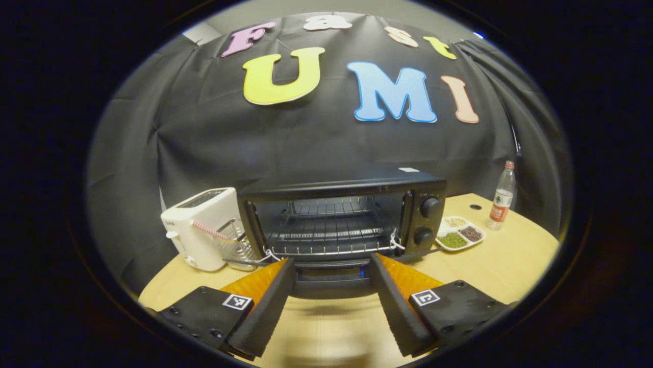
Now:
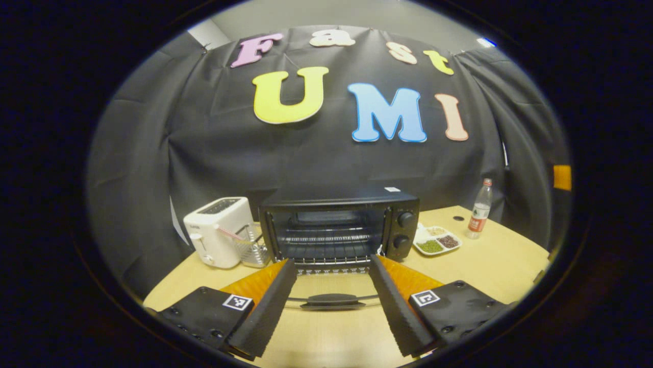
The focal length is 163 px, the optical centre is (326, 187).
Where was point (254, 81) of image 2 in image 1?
[244, 65]
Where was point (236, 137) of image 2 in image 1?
[225, 123]
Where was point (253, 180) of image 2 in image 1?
[244, 169]
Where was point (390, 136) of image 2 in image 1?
[397, 115]
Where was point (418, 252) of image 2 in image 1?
[440, 248]
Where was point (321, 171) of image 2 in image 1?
[321, 156]
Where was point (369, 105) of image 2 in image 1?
[372, 83]
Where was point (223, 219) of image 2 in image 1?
[201, 212]
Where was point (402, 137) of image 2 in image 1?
[410, 117]
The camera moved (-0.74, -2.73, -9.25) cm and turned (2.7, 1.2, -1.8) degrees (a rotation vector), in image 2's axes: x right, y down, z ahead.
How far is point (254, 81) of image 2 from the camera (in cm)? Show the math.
In image 1: (244, 65)
Lens distortion: too large to triangulate
Depth by eye ~ 56.4 cm
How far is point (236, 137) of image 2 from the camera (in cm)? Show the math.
In image 1: (225, 123)
Lens distortion: too large to triangulate
Depth by eye ~ 60.4 cm
